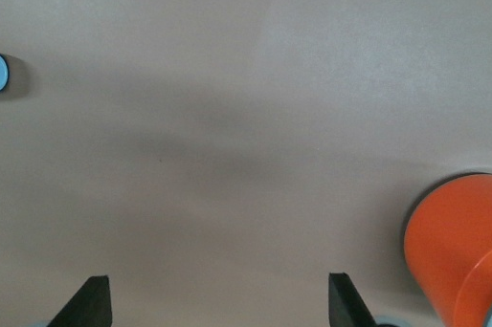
left or right to line up w/ the orange can? Answer in JSON.

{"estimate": "right"}

gripper pushed 100 mm where it points... still short of the orange can? Answer in JSON.

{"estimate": true}

